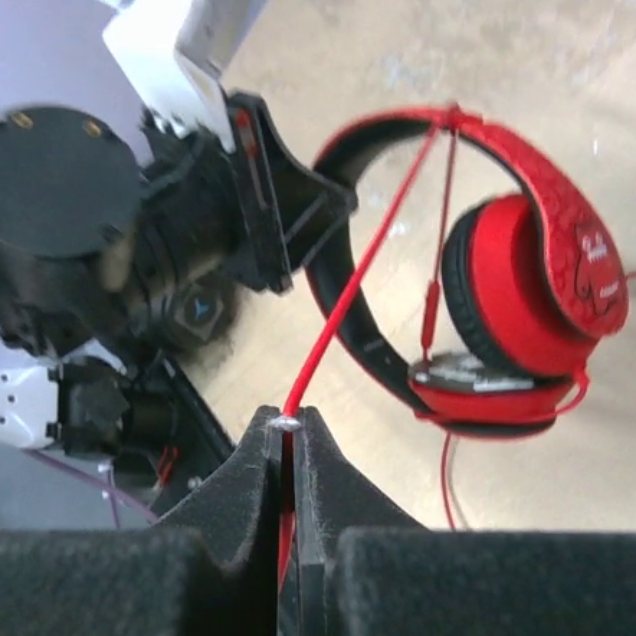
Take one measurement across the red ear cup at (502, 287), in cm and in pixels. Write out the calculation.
Real size ≈ 8.1 cm
Opposite edges: (466, 211), (546, 377)
Size in the image = √((546 − 466)² + (377 − 211)²) = 184 px
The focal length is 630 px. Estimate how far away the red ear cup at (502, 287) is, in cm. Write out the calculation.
Depth = focal length × real size / size in the image = 630 × 8.1 / 184 = 27.7 cm
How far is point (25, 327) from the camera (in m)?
0.26
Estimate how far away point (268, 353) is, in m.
0.59
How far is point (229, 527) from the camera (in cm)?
7.8
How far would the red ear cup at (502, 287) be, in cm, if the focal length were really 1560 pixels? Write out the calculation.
Depth = focal length × real size / size in the image = 1560 × 8.1 / 184 = 68.7 cm
